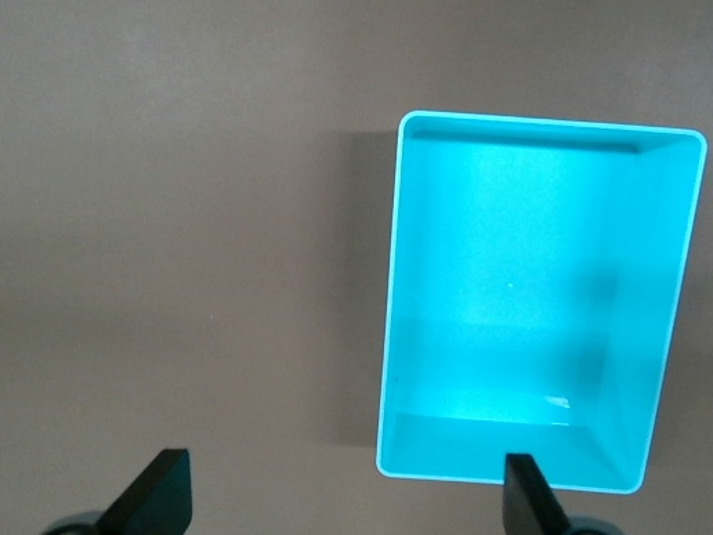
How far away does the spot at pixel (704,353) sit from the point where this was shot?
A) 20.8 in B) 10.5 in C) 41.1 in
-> A
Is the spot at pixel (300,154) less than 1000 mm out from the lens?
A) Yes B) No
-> A
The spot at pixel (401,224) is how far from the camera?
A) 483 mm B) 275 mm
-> A
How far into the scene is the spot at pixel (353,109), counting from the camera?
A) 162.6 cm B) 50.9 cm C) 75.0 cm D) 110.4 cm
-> B
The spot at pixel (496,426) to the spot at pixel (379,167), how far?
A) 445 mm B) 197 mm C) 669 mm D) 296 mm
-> D
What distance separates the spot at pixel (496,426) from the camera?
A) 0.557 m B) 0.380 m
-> A
